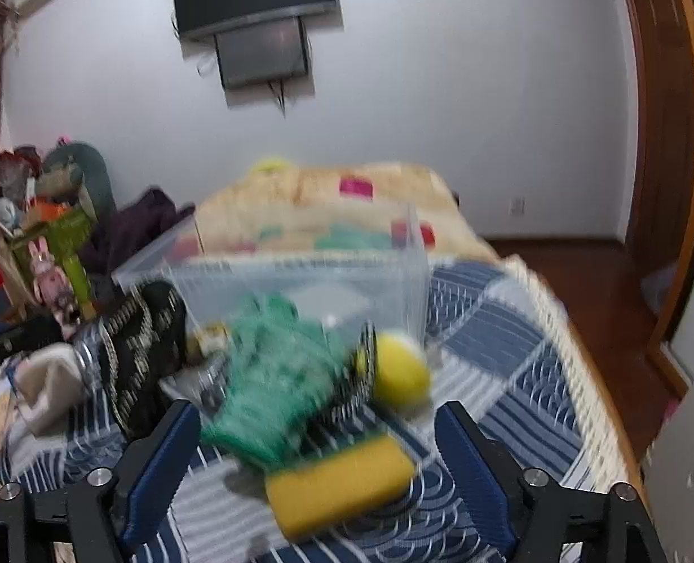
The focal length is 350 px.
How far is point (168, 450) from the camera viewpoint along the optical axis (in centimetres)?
7.5

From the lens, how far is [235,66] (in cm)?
128.3

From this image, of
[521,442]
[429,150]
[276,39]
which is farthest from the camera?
[429,150]

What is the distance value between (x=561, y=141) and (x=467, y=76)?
0.632 meters

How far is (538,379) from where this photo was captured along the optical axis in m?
0.215

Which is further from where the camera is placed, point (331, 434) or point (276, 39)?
point (276, 39)

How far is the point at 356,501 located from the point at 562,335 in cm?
23.6

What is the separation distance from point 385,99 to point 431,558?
1.667 meters

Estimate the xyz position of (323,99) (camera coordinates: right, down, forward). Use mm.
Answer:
(-91, -844, 1456)

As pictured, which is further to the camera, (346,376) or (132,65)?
(132,65)

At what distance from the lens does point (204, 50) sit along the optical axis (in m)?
1.286

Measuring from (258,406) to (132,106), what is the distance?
185.6 cm

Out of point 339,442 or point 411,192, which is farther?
point 411,192

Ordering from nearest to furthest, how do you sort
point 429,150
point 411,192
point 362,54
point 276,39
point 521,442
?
1. point 521,442
2. point 411,192
3. point 276,39
4. point 362,54
5. point 429,150

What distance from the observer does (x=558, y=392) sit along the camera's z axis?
0.673 feet

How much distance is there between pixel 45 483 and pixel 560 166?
2181 millimetres

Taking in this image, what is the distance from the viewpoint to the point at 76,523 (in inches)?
1.62

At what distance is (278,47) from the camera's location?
1255 mm

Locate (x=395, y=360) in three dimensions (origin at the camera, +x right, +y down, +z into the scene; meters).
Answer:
(0.028, 0.044, 0.193)

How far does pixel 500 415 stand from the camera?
19.6cm

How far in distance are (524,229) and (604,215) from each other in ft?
2.105

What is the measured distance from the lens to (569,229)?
5.897ft

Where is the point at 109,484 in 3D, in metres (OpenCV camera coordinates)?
(-0.053, 0.045, 0.055)
